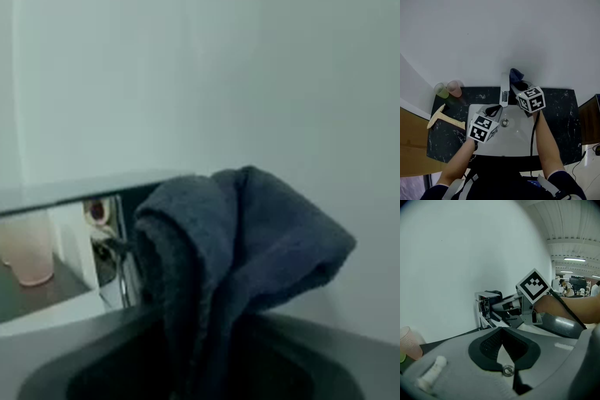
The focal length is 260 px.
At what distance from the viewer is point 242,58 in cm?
13.4

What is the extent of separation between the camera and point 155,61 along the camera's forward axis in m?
0.179

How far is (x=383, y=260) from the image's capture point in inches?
4.32

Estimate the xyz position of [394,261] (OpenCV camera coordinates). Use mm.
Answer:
(90, 30, 106)

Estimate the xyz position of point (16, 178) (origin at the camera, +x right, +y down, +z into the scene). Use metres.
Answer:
(-0.402, -0.042, 0.504)

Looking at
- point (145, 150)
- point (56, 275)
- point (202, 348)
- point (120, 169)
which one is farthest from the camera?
point (56, 275)

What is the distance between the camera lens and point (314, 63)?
0.361ft

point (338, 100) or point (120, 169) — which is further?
point (120, 169)

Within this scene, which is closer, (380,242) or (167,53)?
(380,242)

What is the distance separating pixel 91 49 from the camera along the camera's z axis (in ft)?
0.771

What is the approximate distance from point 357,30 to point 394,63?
0.072 ft

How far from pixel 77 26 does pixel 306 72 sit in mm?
272

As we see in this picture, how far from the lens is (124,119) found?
0.219m

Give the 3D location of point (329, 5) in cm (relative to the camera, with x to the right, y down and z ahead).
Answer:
(6.1, -8.9, 9.7)

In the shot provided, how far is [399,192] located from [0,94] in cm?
65.8

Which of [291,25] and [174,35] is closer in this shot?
[291,25]

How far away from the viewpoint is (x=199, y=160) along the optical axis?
172 millimetres

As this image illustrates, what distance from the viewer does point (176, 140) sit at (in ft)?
0.598

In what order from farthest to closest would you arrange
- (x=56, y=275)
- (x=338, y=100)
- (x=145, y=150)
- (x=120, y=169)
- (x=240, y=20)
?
(x=56, y=275)
(x=120, y=169)
(x=145, y=150)
(x=240, y=20)
(x=338, y=100)

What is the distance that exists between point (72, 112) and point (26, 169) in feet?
0.920

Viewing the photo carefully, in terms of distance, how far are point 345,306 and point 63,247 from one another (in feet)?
1.345

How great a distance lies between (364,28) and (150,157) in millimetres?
166

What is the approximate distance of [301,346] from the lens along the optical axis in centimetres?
6.7
